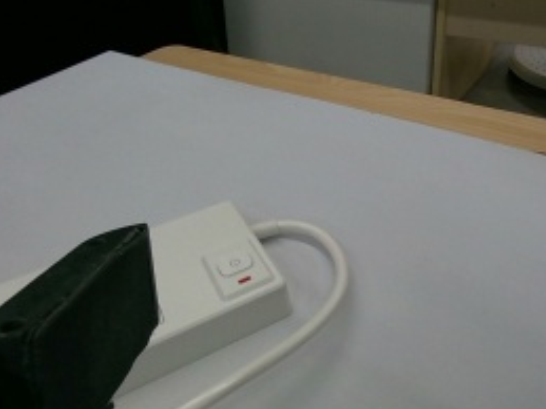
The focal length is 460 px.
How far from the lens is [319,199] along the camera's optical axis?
324 mm

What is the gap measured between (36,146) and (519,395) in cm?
43.8

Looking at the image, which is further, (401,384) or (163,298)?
(163,298)

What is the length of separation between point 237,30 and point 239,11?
7.2 centimetres

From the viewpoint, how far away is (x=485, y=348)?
0.21 m

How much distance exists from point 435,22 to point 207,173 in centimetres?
120.2

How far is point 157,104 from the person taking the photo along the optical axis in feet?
1.60

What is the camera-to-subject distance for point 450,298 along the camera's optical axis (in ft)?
0.78

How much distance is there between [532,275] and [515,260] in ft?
0.04

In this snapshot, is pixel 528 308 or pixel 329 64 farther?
pixel 329 64

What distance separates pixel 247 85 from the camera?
1.632 ft

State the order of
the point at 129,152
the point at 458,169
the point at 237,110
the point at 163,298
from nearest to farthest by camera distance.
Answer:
the point at 163,298 → the point at 458,169 → the point at 129,152 → the point at 237,110

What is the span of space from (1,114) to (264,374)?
0.44 metres

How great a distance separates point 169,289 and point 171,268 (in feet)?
0.05

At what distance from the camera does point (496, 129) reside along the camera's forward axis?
0.40 m

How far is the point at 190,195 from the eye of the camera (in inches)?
13.79

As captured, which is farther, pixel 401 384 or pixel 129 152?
pixel 129 152

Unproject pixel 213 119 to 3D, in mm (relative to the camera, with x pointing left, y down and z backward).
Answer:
(54, -81, -443)

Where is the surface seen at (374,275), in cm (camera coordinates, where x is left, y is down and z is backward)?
(-5.9, 4.1, -26.0)

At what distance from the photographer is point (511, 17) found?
120.4cm

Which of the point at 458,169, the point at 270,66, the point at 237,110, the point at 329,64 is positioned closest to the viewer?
the point at 458,169

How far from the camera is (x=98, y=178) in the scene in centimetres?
38.9

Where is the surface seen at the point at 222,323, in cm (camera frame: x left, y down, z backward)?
(2.4, 5.9, -22.9)
